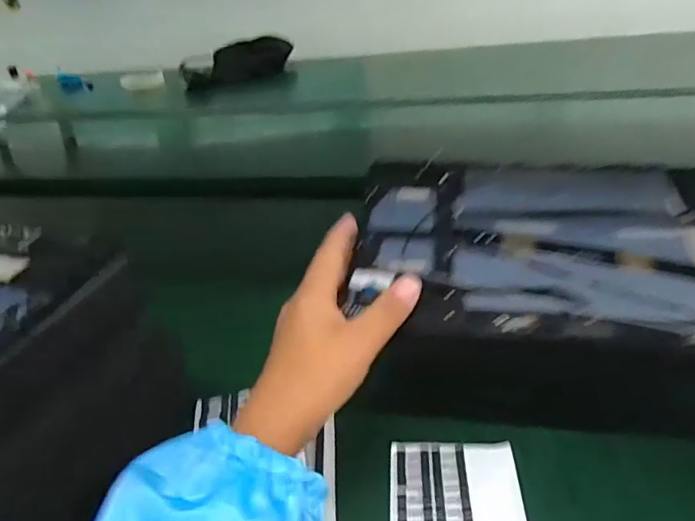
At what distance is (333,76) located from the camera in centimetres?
133.3

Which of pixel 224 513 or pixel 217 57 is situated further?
pixel 217 57

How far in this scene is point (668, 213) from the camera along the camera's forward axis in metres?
0.31

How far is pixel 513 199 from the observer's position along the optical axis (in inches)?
13.21

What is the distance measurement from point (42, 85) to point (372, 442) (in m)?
1.49

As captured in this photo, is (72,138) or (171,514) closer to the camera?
(171,514)

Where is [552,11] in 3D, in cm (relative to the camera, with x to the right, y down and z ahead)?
(62.0, -75.4, 149.1)

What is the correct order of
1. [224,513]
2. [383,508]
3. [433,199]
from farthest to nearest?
[433,199], [383,508], [224,513]

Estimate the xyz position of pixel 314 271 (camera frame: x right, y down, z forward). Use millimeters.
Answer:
(-18, 6, 262)

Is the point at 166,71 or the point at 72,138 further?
the point at 72,138

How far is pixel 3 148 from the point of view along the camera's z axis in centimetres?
140.7

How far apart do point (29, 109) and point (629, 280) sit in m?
1.62

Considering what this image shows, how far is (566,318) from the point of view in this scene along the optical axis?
25.9 centimetres

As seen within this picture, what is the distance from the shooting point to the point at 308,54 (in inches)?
65.48

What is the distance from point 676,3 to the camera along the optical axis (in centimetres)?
127.6

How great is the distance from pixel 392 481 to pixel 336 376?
0.10 metres

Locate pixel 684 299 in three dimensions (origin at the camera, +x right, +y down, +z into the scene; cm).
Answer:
(17.6, 2.0, 25.7)

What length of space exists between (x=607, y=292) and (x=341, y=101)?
1240mm

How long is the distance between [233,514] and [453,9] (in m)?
1.74

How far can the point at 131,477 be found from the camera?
0.21 metres

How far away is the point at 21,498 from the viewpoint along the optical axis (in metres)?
0.21

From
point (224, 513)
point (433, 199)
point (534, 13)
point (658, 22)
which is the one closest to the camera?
point (224, 513)

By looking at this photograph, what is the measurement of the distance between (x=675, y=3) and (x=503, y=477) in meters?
1.48
